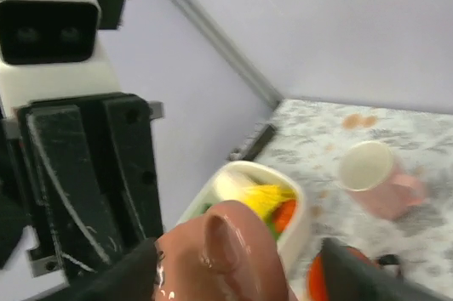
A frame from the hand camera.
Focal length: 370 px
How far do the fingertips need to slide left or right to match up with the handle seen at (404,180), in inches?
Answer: Right 8.1 inches.
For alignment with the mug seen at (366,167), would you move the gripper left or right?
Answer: Right.
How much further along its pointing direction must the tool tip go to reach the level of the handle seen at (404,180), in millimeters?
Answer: 233 millimeters.
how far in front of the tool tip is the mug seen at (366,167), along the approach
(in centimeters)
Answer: 29.1 centimeters.
